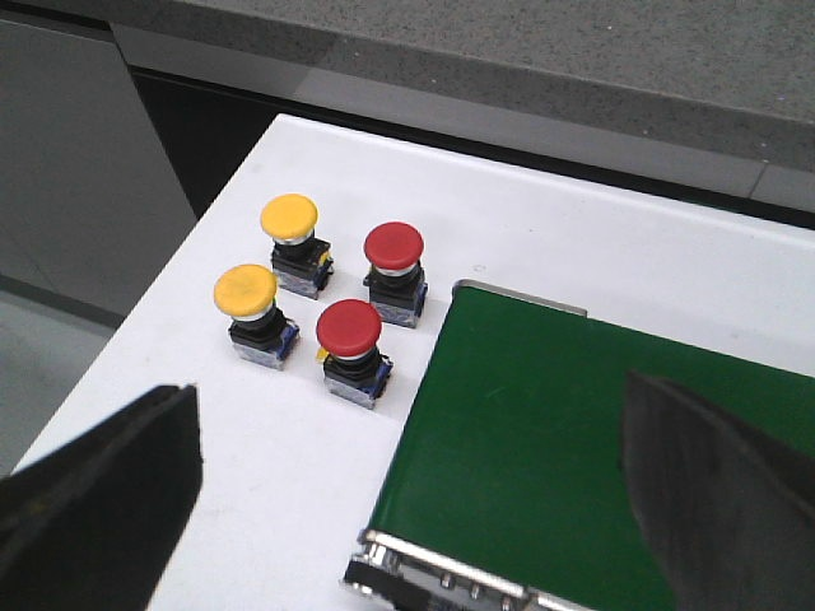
Question: If the camera image were flipped horizontally, on which side of the green conveyor belt at (504, 480) would the red button at (349, 325) appear, right or left? Format: JSON
Answer: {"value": "right"}

Question: Which side of the green conveyor belt at (504, 480) is the red button at (349, 325) on, left or right? Format: JSON
Answer: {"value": "left"}

